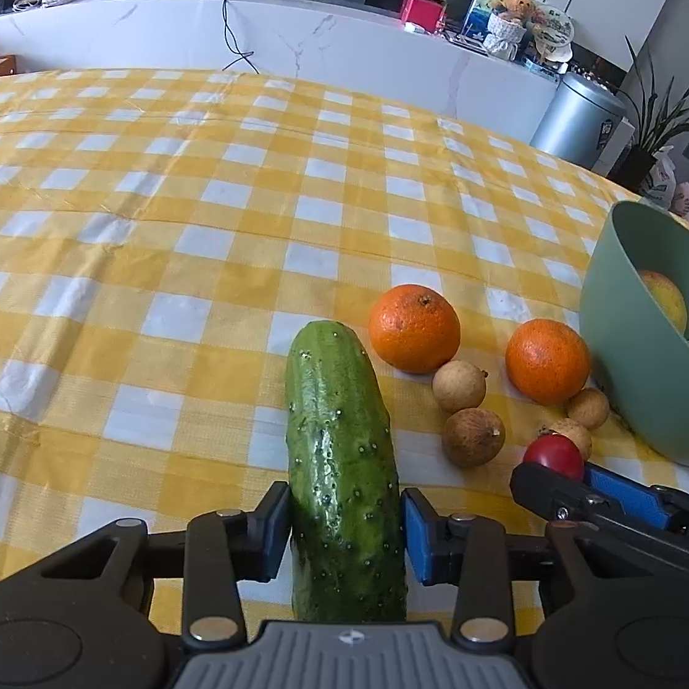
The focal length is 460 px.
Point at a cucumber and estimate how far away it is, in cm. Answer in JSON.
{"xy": [349, 576], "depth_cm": 12.3}
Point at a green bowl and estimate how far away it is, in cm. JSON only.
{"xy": [651, 373], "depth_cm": 20.0}
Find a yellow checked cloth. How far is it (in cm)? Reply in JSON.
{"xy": [92, 264], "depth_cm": 21.9}
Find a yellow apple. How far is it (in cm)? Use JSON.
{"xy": [662, 286], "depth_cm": 24.6}
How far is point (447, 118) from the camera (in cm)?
45.1
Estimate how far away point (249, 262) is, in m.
0.246
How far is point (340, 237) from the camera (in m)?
0.277
